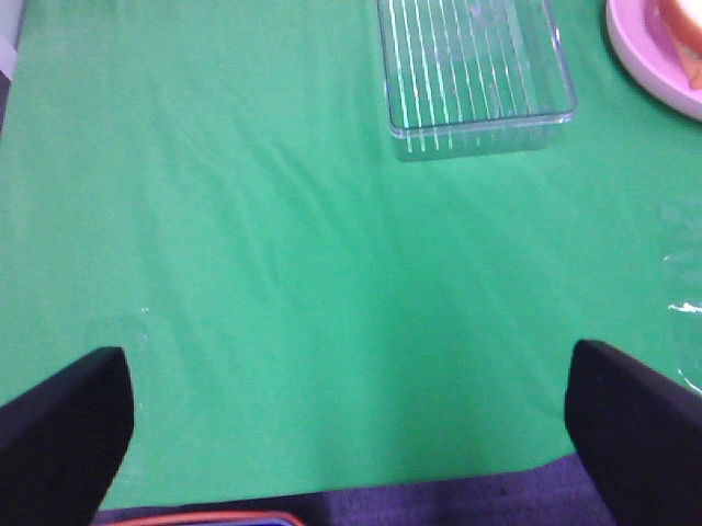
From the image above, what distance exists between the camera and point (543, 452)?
0.341 meters

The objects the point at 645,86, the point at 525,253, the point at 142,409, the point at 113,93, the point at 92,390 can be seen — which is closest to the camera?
the point at 92,390

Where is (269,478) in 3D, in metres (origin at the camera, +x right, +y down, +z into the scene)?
(-0.050, 0.151, 0.345)

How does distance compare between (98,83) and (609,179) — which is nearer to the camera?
(609,179)

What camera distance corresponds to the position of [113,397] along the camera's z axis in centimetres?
11.0

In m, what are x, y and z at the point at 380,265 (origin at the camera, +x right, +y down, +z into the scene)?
(0.023, 0.020, 0.398)

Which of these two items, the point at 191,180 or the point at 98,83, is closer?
the point at 191,180

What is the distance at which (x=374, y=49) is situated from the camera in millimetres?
475

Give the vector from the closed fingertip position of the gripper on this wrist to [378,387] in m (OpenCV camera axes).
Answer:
(0.020, 0.068, 0.242)

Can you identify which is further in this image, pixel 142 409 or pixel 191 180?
pixel 191 180

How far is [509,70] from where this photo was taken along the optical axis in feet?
1.502

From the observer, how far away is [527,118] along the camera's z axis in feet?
1.249

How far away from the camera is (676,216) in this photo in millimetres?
400

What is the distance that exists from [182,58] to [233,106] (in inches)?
2.85

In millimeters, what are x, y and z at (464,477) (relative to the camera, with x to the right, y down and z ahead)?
(72, 148, 338)

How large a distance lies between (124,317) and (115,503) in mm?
122

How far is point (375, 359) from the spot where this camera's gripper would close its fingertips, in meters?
0.256

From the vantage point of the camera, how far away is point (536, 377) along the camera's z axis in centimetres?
36.0

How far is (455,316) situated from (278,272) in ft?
0.435

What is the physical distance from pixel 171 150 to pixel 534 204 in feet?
0.960

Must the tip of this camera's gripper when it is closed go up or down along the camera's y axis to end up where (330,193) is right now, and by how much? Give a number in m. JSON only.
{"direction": "up", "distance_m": 0.068}

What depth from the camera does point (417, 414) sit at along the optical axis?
0.355 m

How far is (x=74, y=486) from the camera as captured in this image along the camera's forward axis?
0.097 metres

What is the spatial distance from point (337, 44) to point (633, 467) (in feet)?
1.447

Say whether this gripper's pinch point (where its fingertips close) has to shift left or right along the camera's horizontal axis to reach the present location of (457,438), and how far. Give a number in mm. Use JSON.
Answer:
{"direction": "right", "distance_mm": 70}

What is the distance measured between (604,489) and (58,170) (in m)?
0.457

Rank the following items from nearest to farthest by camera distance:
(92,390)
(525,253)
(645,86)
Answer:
(92,390)
(525,253)
(645,86)
